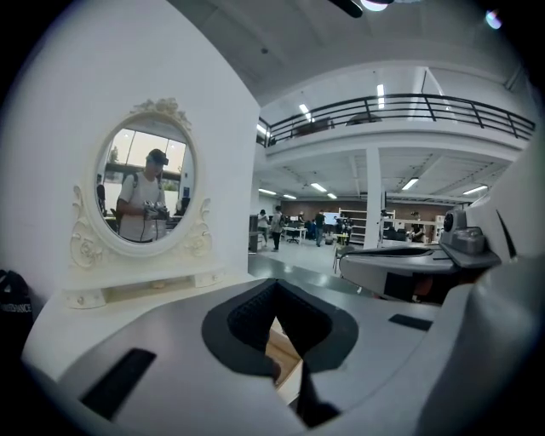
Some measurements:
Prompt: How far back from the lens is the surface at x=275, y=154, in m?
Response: approximately 2.857 meters

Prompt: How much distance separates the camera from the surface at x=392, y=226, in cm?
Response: approximately 180.2 centimeters

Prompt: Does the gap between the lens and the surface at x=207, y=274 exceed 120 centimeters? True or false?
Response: false

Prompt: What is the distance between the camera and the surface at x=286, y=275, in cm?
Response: approximately 225.9 centimeters

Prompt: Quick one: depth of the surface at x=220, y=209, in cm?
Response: approximately 70.2 centimeters

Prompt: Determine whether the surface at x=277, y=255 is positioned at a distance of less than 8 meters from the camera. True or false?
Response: true

